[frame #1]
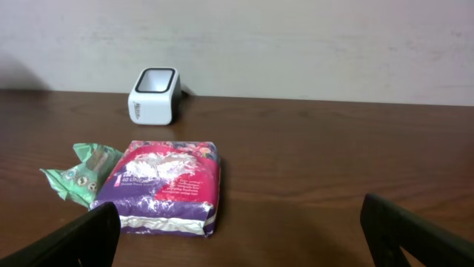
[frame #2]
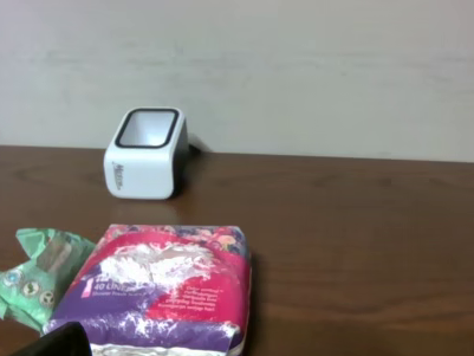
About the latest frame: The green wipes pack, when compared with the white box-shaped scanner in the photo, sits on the left.
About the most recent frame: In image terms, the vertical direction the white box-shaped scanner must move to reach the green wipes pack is down.
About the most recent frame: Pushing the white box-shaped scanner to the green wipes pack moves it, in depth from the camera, closer
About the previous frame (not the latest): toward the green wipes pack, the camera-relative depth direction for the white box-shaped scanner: closer
